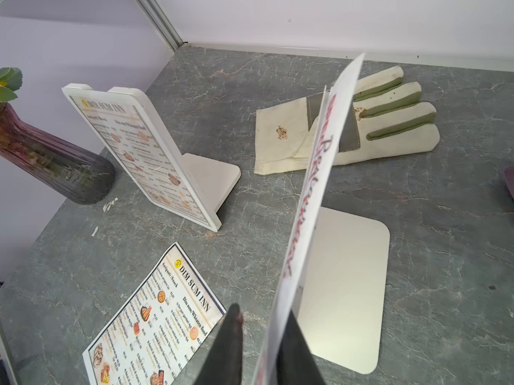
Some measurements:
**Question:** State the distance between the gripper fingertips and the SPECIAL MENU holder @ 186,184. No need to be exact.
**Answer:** About 233 mm.

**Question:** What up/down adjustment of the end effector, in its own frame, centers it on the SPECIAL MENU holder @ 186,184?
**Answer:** It's 54 mm down in the gripper's frame.

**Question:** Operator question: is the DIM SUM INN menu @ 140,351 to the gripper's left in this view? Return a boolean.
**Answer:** true

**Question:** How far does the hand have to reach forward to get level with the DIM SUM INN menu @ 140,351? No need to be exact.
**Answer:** Roughly 143 mm.

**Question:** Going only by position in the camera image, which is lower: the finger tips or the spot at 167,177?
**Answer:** In the camera image, the finger tips appear lower than the spot at 167,177.

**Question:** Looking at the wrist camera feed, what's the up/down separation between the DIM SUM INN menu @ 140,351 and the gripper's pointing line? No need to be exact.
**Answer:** A correction of 265 mm down.

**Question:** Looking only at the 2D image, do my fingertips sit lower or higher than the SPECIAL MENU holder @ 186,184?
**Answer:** The fingertips are lower in the 2D image.

